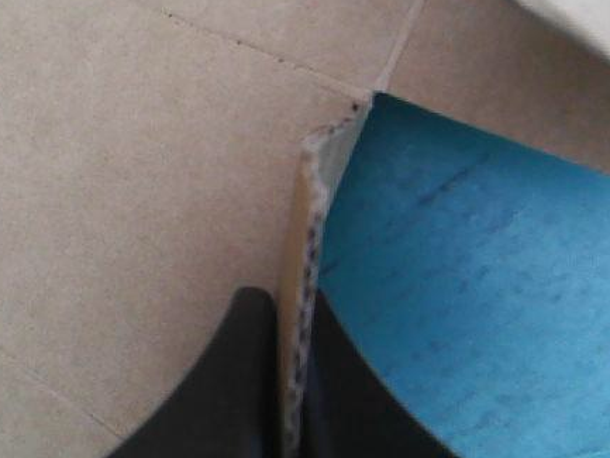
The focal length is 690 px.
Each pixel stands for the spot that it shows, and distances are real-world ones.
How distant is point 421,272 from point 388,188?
2.6cm

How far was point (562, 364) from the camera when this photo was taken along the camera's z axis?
0.205 meters

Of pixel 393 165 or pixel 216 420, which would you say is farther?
pixel 393 165

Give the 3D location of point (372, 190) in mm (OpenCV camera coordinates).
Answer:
(20, -11, 207)

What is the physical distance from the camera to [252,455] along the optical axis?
0.076 m

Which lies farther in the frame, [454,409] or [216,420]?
[454,409]

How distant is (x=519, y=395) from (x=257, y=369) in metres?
0.135

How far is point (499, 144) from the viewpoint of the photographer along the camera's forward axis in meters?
0.202

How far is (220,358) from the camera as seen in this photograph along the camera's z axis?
9.5 cm

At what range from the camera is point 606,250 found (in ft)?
0.659

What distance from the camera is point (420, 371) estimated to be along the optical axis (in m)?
0.210

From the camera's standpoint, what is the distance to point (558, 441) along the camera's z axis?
0.679 ft

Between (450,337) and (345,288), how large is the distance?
0.033 metres

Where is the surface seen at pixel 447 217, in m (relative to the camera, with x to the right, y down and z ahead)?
(0.041, -0.003, 0.205)

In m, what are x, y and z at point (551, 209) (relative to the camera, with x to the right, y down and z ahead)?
(0.069, -0.006, 0.202)

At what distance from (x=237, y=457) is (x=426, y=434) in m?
0.021

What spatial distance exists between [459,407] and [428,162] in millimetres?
71

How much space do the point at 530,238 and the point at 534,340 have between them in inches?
1.12

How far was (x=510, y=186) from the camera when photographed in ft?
0.664

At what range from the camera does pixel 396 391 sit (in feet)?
0.693
